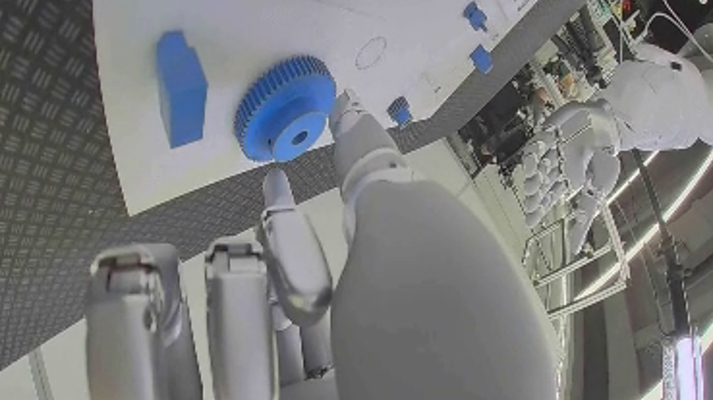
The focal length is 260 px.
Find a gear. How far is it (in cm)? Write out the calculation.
Position in the image: (285, 109)
Opposite edges: (239, 142), (332, 79)
Size in pixels = √((332 − 239)² + (142 − 79)²) = 112 px
Physical size ≈ 5.5 cm
Distance = focal length × physical size / size in pixels = 260 × 5.5 / 112 = 12.8 cm
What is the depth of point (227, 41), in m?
0.08
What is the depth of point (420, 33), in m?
0.17
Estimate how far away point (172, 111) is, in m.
0.06
